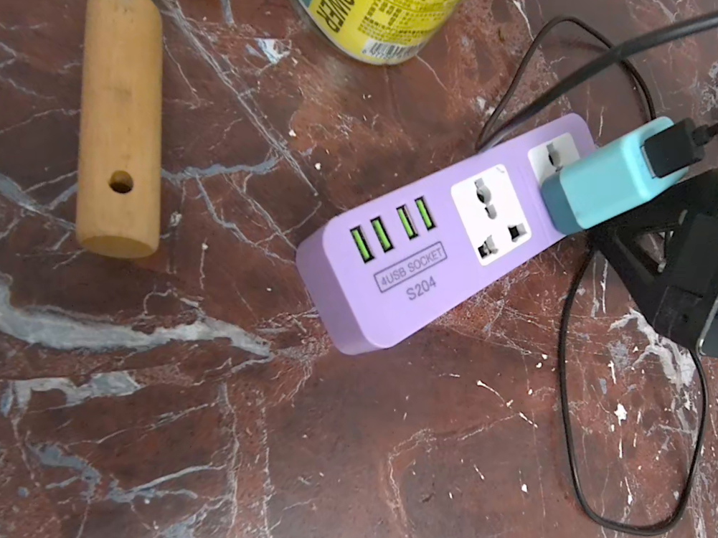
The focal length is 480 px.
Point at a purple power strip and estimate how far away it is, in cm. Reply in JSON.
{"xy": [403, 256], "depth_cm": 18.4}
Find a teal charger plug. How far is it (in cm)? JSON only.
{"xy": [608, 181], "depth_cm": 19.2}
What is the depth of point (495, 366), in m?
0.24
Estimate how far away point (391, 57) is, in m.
0.22
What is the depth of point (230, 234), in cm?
18.3
